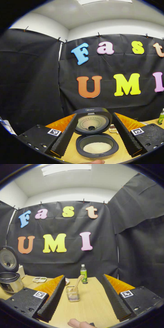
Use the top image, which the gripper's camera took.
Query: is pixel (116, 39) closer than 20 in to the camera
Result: No
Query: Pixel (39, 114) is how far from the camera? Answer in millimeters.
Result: The depth is 691 mm.
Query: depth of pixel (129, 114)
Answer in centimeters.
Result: 65.2 cm from the camera.
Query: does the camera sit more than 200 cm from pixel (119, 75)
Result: No
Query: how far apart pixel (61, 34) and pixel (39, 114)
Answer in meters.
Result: ~1.727 m
